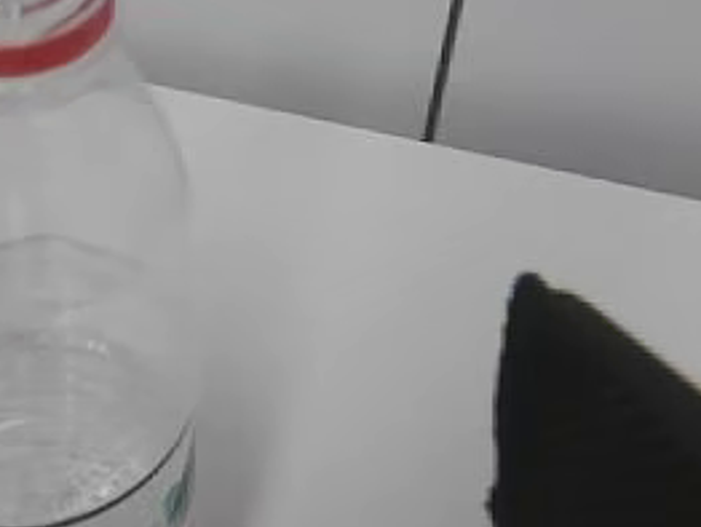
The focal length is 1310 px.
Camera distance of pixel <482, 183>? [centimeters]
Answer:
46.9 cm
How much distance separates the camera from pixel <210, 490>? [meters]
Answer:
0.375 m
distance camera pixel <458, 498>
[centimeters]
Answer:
38.4 cm
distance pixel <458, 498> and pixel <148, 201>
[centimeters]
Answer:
20.0 cm
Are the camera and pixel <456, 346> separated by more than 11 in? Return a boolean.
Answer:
true
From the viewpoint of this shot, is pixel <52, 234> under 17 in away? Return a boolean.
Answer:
true
